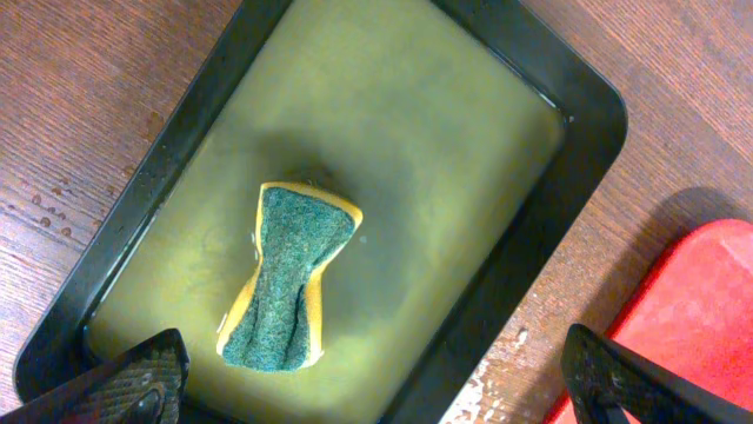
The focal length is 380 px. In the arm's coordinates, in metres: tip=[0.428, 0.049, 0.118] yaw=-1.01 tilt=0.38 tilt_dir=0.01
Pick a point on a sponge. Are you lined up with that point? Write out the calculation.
Sponge: pixel (307, 219)
Where the gripper would land: (334, 255)
Error right in the picture ≈ -0.013 m
Error up in the picture ≈ 0.019 m
Picture right, in the arm's axes = (cos(yaw), sin(yaw)) = (cos(-1.01), sin(-1.01)) = (0.532, -0.847)
Picture up, in the arm's axes = (-sin(yaw), cos(yaw)) = (0.847, 0.532)
Move = error right · picture right + error up · picture up = -0.013 · (0.532, -0.847) + 0.019 · (0.847, 0.532) = (0.009, 0.021) m
Target = tip + move = (0.428, 0.049) + (0.009, 0.021) = (0.437, 0.070) m
Distance to move = √(0.009² + 0.021²) = 0.023 m
Lined up (within 0.02 m)? 0.023 ≥ 0.02, so no
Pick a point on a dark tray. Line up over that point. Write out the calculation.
Dark tray: pixel (526, 46)
Where the gripper would land: (334, 255)
Error right in the picture ≈ 0.104 m
Error up in the picture ≈ 0.108 m
Picture right, in the arm's axes = (cos(yaw), sin(yaw)) = (cos(-1.01), sin(-1.01)) = (0.532, -0.847)
Picture up, in the arm's axes = (-sin(yaw), cos(yaw)) = (0.847, 0.532)
Move = error right · picture right + error up · picture up = 0.104 · (0.532, -0.847) + 0.108 · (0.847, 0.532) = (0.147, -0.031) m
Target = tip + move = (0.428, 0.049) + (0.147, -0.031) = (0.575, 0.018) m
Distance to move = √(0.147² + (-0.031)²) = 0.150 m
Lined up already (within 0.02 m)? 0.150 ≥ 0.02, so no
